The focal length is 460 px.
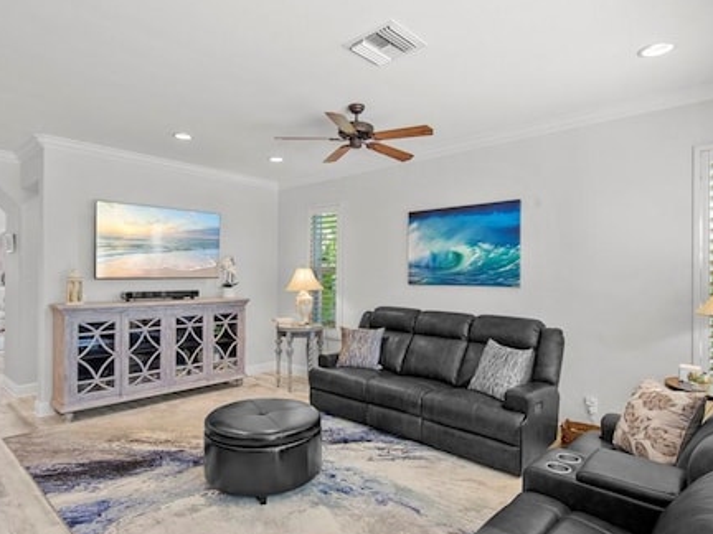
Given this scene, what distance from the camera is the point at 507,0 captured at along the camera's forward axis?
2.24m

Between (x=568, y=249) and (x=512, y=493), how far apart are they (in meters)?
1.99

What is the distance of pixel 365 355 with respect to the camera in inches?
173

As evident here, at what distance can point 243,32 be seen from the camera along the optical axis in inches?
97.3

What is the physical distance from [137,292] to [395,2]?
3.96m

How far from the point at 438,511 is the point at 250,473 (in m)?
1.11

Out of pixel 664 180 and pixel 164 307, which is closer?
pixel 664 180

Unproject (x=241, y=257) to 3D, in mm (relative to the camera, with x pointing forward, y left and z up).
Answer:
(5974, 1503, 111)

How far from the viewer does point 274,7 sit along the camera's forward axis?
2.25 m

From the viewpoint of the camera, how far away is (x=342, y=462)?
129 inches

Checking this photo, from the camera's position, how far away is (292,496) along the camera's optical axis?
2760mm

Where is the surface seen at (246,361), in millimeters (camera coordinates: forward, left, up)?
(5963, 1443, -1243)

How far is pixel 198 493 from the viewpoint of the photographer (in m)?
2.78

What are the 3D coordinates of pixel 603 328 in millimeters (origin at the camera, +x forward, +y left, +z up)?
(3712, -1913, -488)

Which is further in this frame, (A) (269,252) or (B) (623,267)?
(A) (269,252)

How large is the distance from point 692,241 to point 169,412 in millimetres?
4513

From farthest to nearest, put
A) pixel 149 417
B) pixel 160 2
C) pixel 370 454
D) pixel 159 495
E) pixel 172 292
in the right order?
pixel 172 292
pixel 149 417
pixel 370 454
pixel 159 495
pixel 160 2

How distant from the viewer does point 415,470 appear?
3.19m

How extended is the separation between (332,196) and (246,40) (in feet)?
10.5

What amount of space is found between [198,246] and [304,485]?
3402 millimetres

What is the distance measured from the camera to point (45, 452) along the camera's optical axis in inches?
131

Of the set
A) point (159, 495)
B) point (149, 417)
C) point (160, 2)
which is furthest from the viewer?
point (149, 417)

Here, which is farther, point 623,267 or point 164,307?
point 164,307
